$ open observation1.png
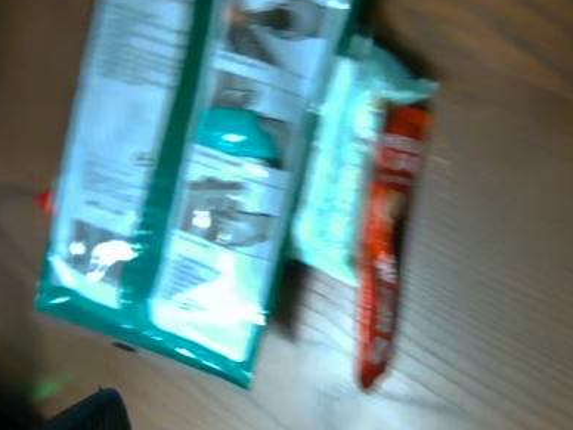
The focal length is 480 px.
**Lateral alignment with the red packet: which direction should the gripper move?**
right

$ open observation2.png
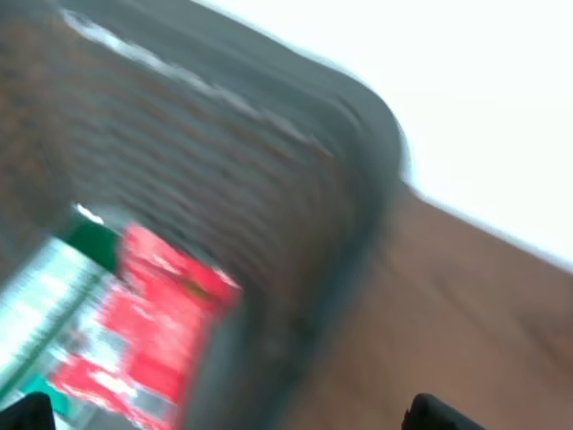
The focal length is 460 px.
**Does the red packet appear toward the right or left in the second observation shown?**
left

